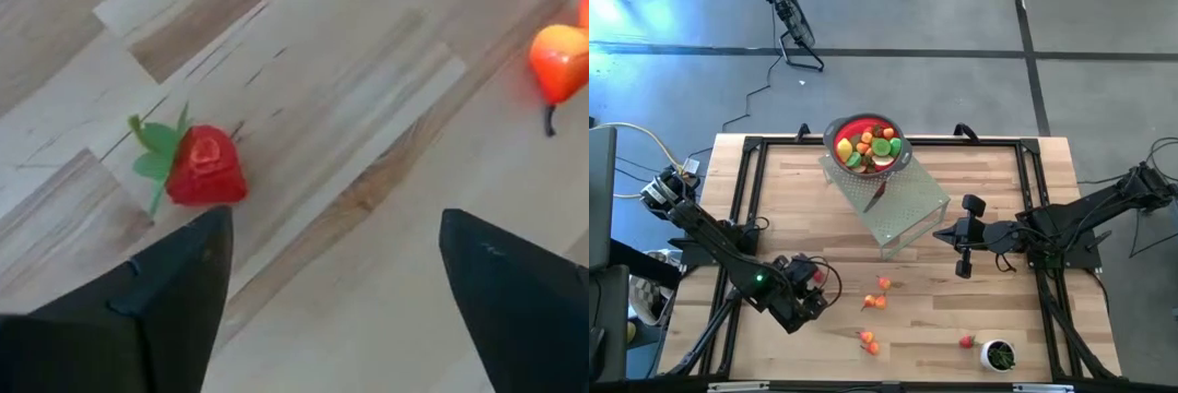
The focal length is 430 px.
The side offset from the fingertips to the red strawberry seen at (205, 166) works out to 4.3 cm to the left.
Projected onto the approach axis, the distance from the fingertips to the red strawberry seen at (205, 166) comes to 4.9 cm.
